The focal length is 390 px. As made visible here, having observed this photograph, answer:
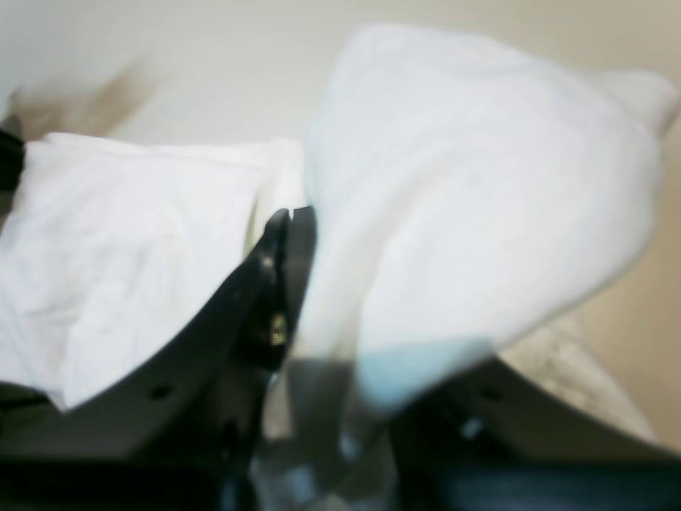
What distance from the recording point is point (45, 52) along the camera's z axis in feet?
1.12

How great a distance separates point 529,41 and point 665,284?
156 millimetres

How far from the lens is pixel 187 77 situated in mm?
298

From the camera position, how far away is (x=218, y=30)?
29.9 cm

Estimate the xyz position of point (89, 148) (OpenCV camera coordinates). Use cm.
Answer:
(-19.4, -8.2, 30.2)

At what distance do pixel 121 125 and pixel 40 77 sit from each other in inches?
4.28

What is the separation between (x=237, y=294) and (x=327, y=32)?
24.7 centimetres

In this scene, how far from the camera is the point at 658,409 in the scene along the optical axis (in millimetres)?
177

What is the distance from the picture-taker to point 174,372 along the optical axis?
6.3 centimetres

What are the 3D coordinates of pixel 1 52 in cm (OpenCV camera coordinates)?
(-31.1, -18.5, 35.6)

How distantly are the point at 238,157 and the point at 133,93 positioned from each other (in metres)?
0.12

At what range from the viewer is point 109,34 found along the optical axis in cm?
32.8

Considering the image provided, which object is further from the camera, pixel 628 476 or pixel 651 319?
pixel 651 319

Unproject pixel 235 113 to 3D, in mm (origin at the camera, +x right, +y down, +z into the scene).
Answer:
(-75, -101, 280)

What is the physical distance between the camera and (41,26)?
1.150ft

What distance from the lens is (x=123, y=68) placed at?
31.7cm

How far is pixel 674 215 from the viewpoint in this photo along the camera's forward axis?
0.627 ft

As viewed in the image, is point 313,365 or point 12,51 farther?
point 12,51

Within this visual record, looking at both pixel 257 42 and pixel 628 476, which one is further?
pixel 257 42

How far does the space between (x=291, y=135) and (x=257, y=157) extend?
27mm

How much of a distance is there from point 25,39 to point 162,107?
0.18 meters

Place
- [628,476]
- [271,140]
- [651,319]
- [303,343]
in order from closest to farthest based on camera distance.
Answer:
[628,476] → [303,343] → [651,319] → [271,140]

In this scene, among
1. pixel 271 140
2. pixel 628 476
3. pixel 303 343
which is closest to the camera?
pixel 628 476
